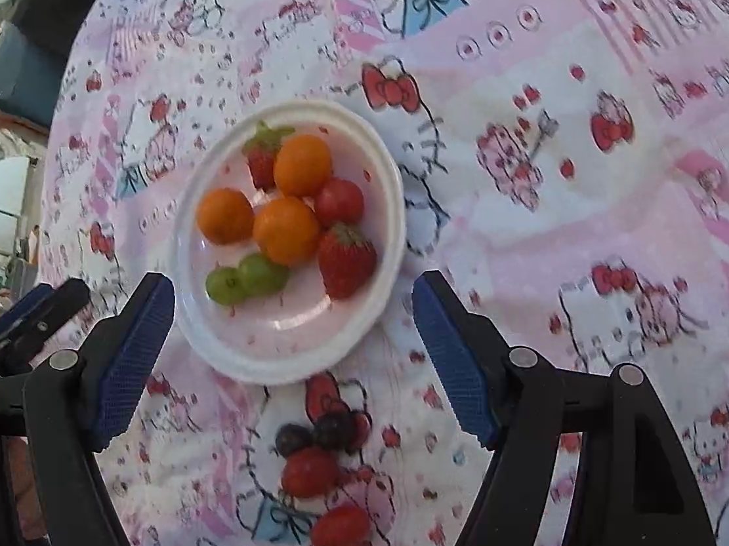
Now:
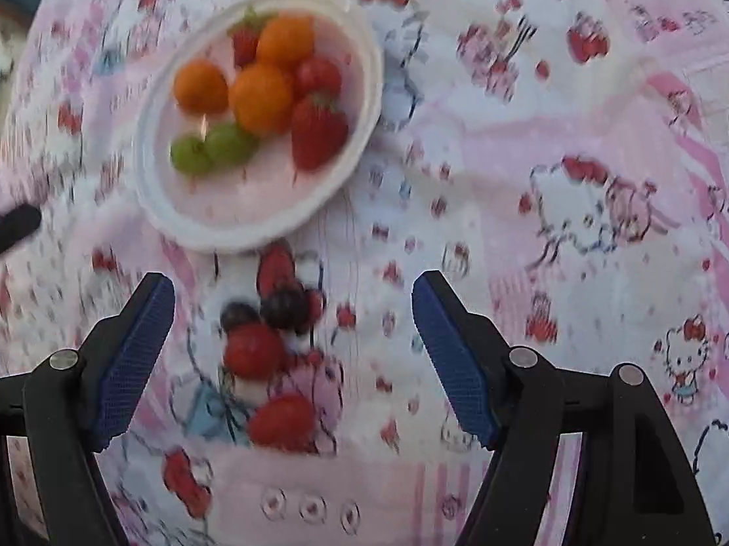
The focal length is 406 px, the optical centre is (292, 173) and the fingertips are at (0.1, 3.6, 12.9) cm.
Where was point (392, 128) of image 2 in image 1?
[420, 254]
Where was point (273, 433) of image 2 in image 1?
[333, 535]
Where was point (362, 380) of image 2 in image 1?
[410, 491]
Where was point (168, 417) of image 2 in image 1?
[236, 526]
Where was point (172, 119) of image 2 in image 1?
[201, 249]
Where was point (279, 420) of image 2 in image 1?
[337, 523]
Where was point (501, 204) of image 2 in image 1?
[532, 325]
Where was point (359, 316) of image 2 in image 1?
[403, 435]
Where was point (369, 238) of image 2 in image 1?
[407, 364]
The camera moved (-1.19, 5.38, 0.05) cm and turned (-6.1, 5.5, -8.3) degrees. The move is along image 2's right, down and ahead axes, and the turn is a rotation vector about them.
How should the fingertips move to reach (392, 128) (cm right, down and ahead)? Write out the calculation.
Match in image 1: (420, 254)
Lens distortion: small
Without the rotation = (420, 254) rotated by (6.1, -5.5, 8.3) degrees = (367, 223)
Shift in y = 223 - 128 = 95 px
Pixels from centre = 223 - 173 = 50 px
Depth = (focal length · move down - pixels from centre · move ahead) / shift = (406 · 5.38 - 50 · 0.05) / 95 = (2184.28 - 2.5) / 95 = 2181.78 / 95 = 23.0 cm
Right of the camera ≈ 5.8 cm
Down from the camera ≈ -2.6 cm
From the fingertips = (right, down, depth) - fingertips = (5.8, -2.6, 23.0) - (0.1, 3.6, 12.9) = (5.7, -6.2, 10.1) cm
Between the fingers? no
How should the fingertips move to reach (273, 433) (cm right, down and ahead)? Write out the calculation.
Match in image 1: (333, 535)
Lens distortion: too large to triangulate
Depth ≈ 17.1 cm
Right of the camera ≈ -0.9 cm
Down from the camera ≈ 12.9 cm
From the fingertips = (right, down, depth) - fingertips = (-0.9, 12.9, 17.1) - (0.1, 3.6, 12.9) = (-1.0, 9.3, 4.2) cm
Between the fingers? no
